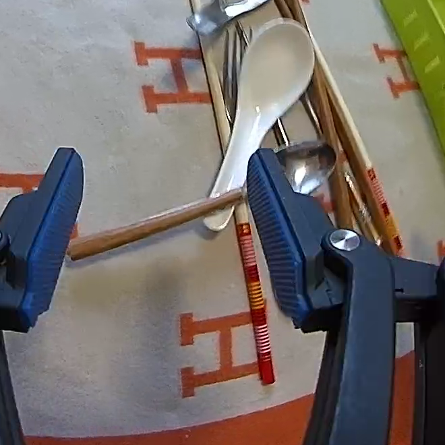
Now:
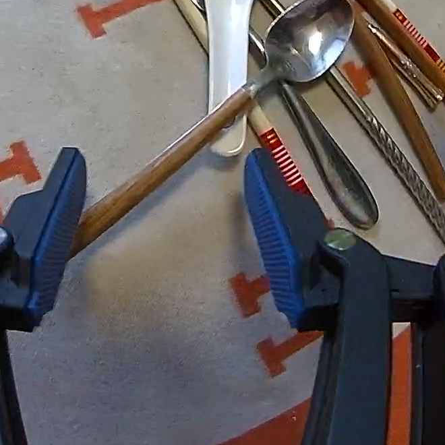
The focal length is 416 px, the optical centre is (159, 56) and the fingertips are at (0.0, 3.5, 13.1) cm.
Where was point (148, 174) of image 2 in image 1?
[153, 223]
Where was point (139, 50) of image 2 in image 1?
[177, 135]
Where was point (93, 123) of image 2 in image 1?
[127, 173]
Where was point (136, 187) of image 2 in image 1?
[141, 228]
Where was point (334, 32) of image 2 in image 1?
[316, 171]
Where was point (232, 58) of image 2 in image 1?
[239, 165]
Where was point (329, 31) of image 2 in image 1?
[313, 169]
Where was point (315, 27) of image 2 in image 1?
[304, 163]
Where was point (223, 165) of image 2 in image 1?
[207, 235]
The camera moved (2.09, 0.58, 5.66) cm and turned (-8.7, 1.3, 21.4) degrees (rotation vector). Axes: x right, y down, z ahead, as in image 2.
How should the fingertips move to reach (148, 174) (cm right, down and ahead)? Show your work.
Same point in image 1: (153, 223)
Lens distortion: too large to triangulate
Depth by eye: about 13.7 cm
Right of the camera = (x - centre x) * depth / focal length = (148 - 159) * 13.7 / 416 = -0.4 cm
Down from the camera = (y - centre y) * depth / focal length = (174 - 56) * 13.7 / 416 = 3.9 cm
Offset = (right, down, depth) - fingertips = (-0.4, 3.9, 13.7) - (0.0, 3.5, 13.1) = (-0.4, 0.4, 0.6) cm
If I closed now, would that point be between the fingertips? yes
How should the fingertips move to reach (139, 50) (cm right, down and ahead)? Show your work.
Same point in image 1: (177, 135)
Lens distortion: small
Corrected for the turn = (177, 135) rotated by (8.7, -1.3, -21.4) degrees = (183, 62)
Disparity in x = 183 - 139 = 44 px
Pixels from centre = 183 - 159 = 24 px
Depth = (focal length * move right - pixels from centre * move ahead) / disparity = (416 * 2.09 - 24 * 5.66) / 44 = (869.44 - 135.84) / 44 = 733.6 / 44 = 16.7 cm
Right of the camera = (x - centre x) * depth / focal length = (139 - 159) * 16.7 / 416 = -0.8 cm
Down from the camera = (y - centre y) * depth / focal length = (50 - 56) * 16.7 / 416 = -0.2 cm
Offset = (right, down, depth) - fingertips = (-0.8, -0.2, 16.7) - (0.0, 3.5, 13.1) = (-0.8, -3.7, 3.6) cm
If I closed now, would that point be between the fingertips? no
